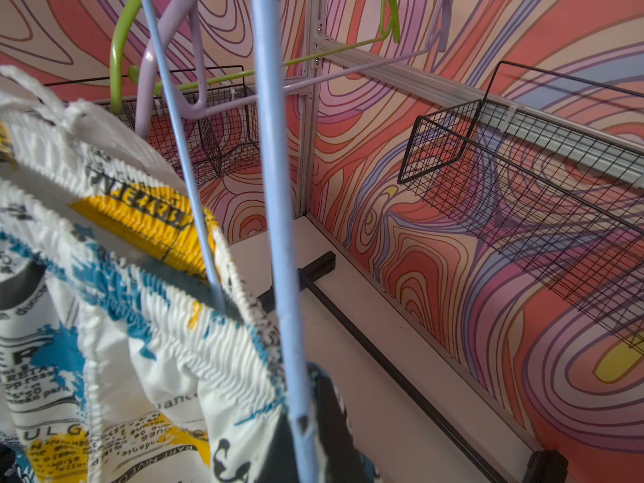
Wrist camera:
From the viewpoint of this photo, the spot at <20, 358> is 15.8 cm away.
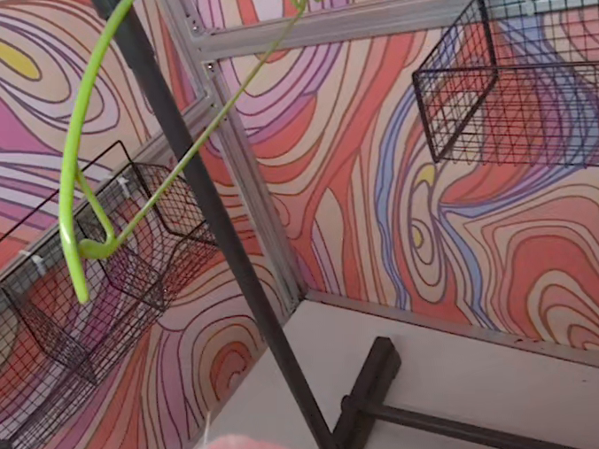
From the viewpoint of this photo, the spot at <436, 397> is 82.6 cm away.
